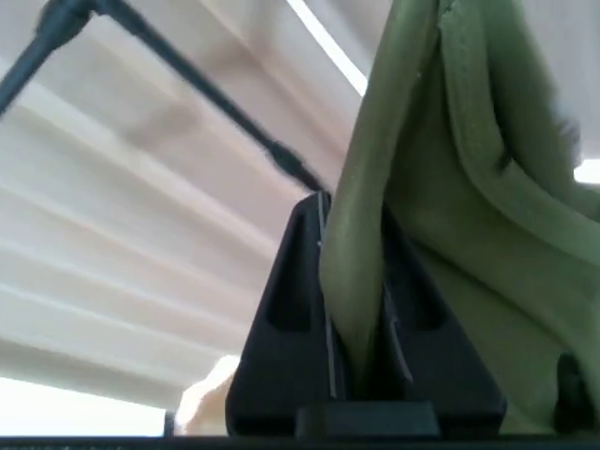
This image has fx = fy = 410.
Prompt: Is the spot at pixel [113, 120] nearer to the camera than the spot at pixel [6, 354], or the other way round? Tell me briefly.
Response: The spot at pixel [113, 120] is closest.

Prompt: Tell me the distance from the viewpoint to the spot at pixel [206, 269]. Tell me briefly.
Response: About 1088 mm.

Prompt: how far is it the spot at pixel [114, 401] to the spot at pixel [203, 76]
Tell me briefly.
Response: Roughly 1413 mm.

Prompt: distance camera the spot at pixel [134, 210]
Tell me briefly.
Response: 897 mm, roughly.

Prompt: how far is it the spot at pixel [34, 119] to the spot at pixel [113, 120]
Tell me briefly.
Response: Estimated: 132 mm.

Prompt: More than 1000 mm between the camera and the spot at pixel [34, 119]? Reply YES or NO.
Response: NO.

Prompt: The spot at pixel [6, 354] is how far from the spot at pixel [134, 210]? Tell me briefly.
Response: Estimated: 709 mm.

